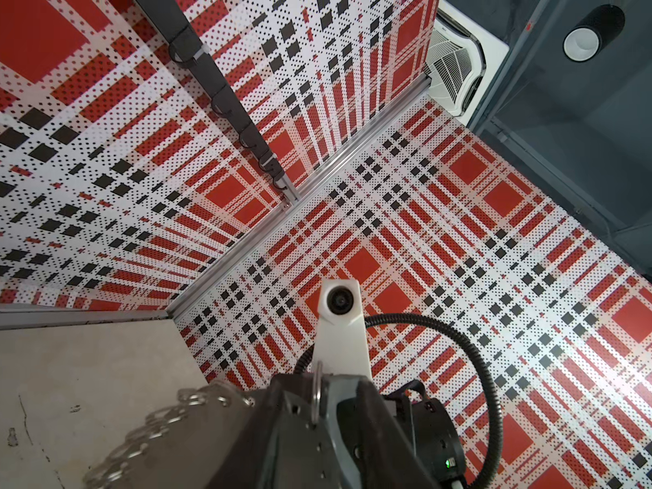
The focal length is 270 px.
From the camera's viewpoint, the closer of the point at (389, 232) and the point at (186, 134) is the point at (186, 134).
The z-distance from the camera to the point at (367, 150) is 31.3 inches.
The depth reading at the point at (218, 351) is 29.7 inches.
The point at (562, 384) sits 24.3 inches from the camera.
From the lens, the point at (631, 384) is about 23.6 inches away.
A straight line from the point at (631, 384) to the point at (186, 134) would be 38.9 inches long.
